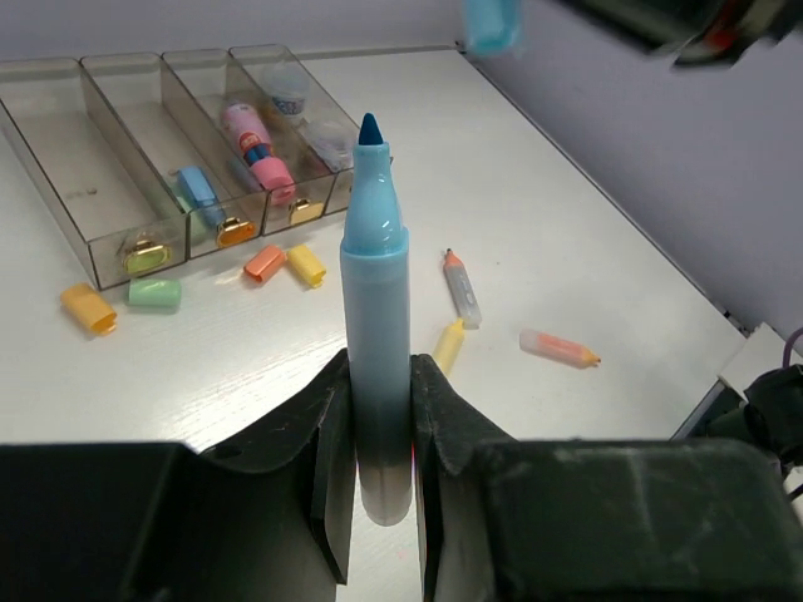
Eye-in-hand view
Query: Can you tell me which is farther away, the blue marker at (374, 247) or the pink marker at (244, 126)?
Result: The pink marker
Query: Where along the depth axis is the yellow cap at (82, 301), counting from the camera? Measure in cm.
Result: 38.4cm
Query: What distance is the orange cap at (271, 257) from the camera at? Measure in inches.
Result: 18.7in
